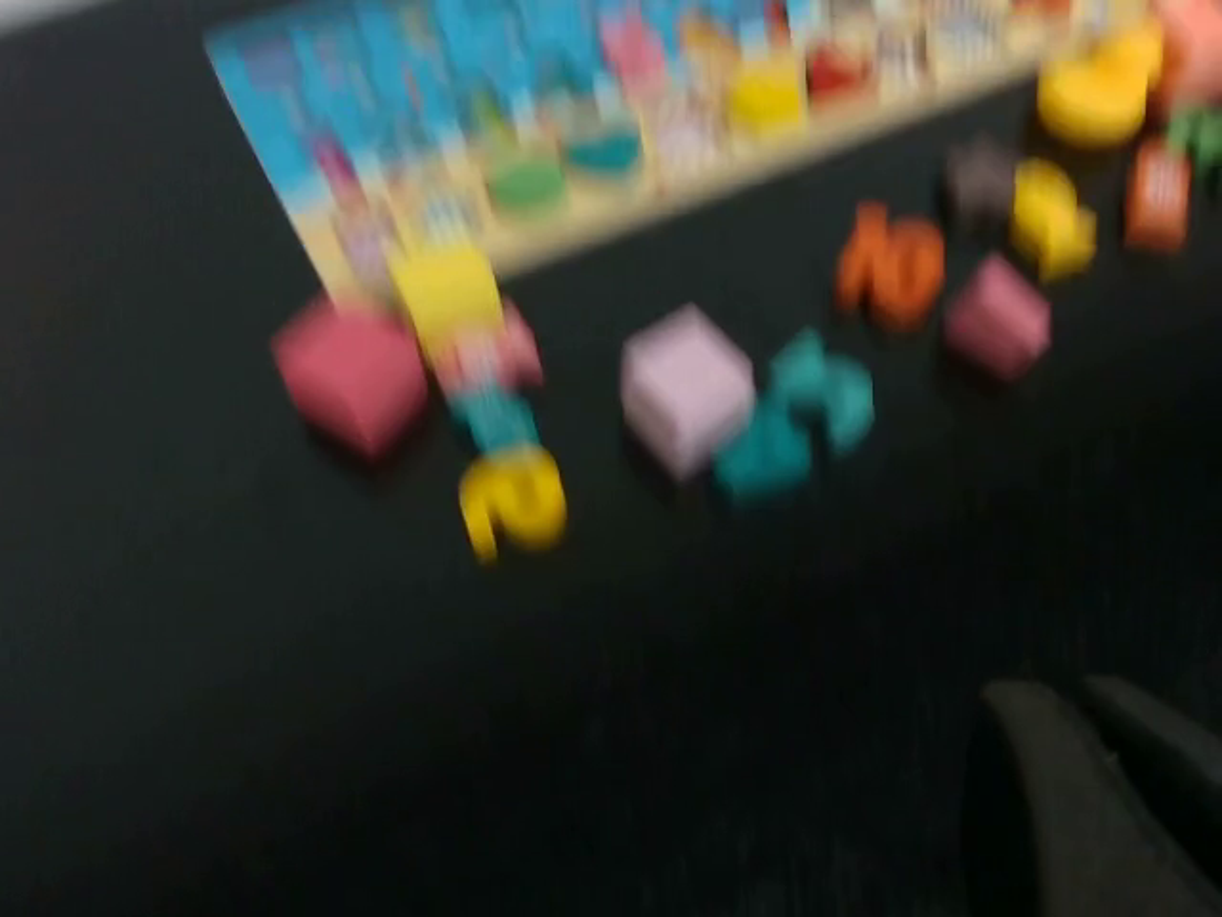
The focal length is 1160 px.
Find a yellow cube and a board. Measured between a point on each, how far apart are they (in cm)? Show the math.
Yellow cube: pixel (447, 285), depth ≈ 46.5 cm
Board: pixel (524, 128), depth ≈ 55.8 cm
Offset in the image plane ≈ 9.3 cm
Depth offset = 55.8 − 46.5 = 9.3 cm
Total distance = √(offset in the image plane² + depth offset²) = √(9.3² + 9.3²) = 13.2 cm
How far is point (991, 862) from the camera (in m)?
0.10
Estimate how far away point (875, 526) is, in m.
0.44
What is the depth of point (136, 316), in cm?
49.7
